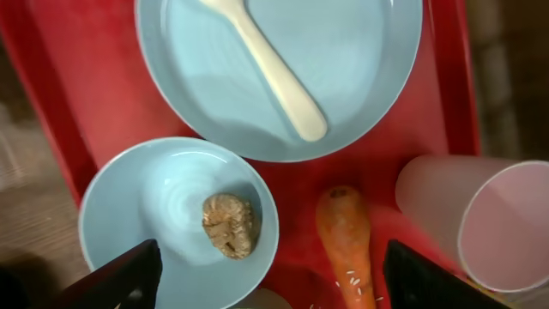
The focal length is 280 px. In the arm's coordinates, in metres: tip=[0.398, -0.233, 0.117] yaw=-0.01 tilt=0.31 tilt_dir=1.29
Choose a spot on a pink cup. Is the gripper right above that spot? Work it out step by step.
Pink cup: at (473, 198)
Going straight down, the gripper lands at: (261, 189)
Error right in the image ≈ 0.107 m
Error up in the image ≈ 0.006 m, after correcting for the viewing angle (in raw pixels, the point is below the landing spot)
Image right, in the arm's axes = (cos(yaw), sin(yaw)) = (cos(-0.01), sin(-0.01)) = (1.000, -0.010)
Image up, in the arm's axes = (-sin(yaw), cos(yaw)) = (0.010, 1.000)
Move = error right · image right + error up · image up = 0.107 · (1.000, -0.010) + 0.006 · (0.010, 1.000) = (0.107, 0.005) m
Target = tip + move = (0.398, -0.233) + (0.107, 0.005) = (0.505, -0.228) m
Distance to move = √(0.107² + 0.005²) = 0.107 m
Lined up (within 0.02 m)? 0.107 ≥ 0.02, so no
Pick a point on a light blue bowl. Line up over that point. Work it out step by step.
Light blue bowl: at (149, 189)
Going straight down, the gripper lands at: (261, 189)
Error right in the image ≈ -0.083 m
Error up in the image ≈ -0.010 m
Image right, in the arm's axes = (cos(yaw), sin(yaw)) = (cos(-0.01), sin(-0.01)) = (1.000, -0.010)
Image up, in the arm's axes = (-sin(yaw), cos(yaw)) = (0.010, 1.000)
Move = error right · image right + error up · image up = -0.083 · (1.000, -0.010) + (-0.010) · (0.010, 1.000) = (-0.083, -0.009) m
Target = tip + move = (0.398, -0.233) + (-0.083, -0.009) = (0.315, -0.242) m
Distance to move = √((-0.083)² + (-0.009)²) = 0.083 m
Lined up before moving (within 0.02 m)? 0.083 ≥ 0.02, so no
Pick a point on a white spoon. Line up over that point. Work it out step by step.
White spoon: at (300, 107)
Going straight down, the gripper lands at: (261, 189)
Error right in the image ≈ 0.029 m
Error up in the image ≈ 0.052 m
Image right, in the arm's axes = (cos(yaw), sin(yaw)) = (cos(-0.01), sin(-0.01)) = (1.000, -0.010)
Image up, in the arm's axes = (-sin(yaw), cos(yaw)) = (0.010, 1.000)
Move = error right · image right + error up · image up = 0.029 · (1.000, -0.010) + 0.052 · (0.010, 1.000) = (0.030, 0.052) m
Target = tip + move = (0.398, -0.233) + (0.030, 0.052) = (0.428, -0.181) m
Distance to move = √(0.030² + 0.052²) = 0.060 m
Lined up before moving (within 0.02 m)? 0.060 ≥ 0.02, so no
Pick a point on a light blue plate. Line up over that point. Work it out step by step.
Light blue plate: at (346, 41)
Going straight down, the gripper lands at: (261, 189)
Error right in the image ≈ 0.061 m
Error up in the image ≈ 0.100 m
Image right, in the arm's axes = (cos(yaw), sin(yaw)) = (cos(-0.01), sin(-0.01)) = (1.000, -0.010)
Image up, in the arm's axes = (-sin(yaw), cos(yaw)) = (0.010, 1.000)
Move = error right · image right + error up · image up = 0.061 · (1.000, -0.010) + 0.100 · (0.010, 1.000) = (0.062, 0.099) m
Target = tip + move = (0.398, -0.233) + (0.062, 0.099) = (0.460, -0.134) m
Distance to move = √(0.062² + 0.099²) = 0.117 m
Lined up before moving (within 0.02 m)? 0.117 ≥ 0.02, so no
